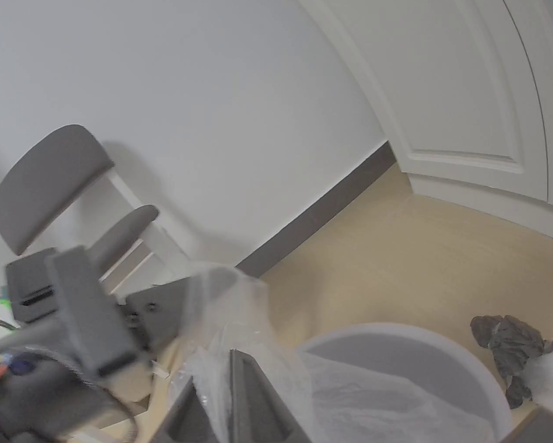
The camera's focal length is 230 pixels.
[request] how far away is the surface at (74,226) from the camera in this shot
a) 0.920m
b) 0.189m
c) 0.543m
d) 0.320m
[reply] c
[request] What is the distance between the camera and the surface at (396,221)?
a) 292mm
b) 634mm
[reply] b
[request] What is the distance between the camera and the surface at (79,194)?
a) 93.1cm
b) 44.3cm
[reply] b
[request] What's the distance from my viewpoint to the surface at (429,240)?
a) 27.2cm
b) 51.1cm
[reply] b
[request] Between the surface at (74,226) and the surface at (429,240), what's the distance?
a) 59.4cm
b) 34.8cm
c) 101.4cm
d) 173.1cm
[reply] c
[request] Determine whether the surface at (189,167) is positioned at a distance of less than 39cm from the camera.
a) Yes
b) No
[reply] b
